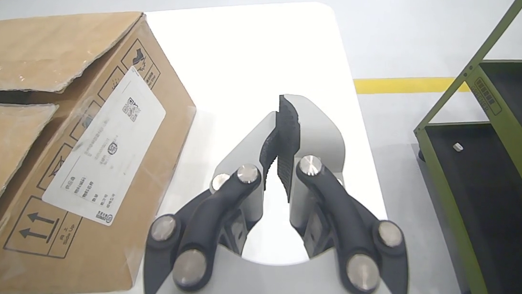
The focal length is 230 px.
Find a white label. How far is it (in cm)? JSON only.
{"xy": [91, 184], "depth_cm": 17.7}
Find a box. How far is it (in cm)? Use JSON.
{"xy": [89, 113], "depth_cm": 17.5}
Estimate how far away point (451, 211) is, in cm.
66.8
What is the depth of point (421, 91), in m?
1.12
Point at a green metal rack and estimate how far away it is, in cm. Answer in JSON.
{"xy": [516, 197], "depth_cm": 67.4}
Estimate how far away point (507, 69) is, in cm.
57.1
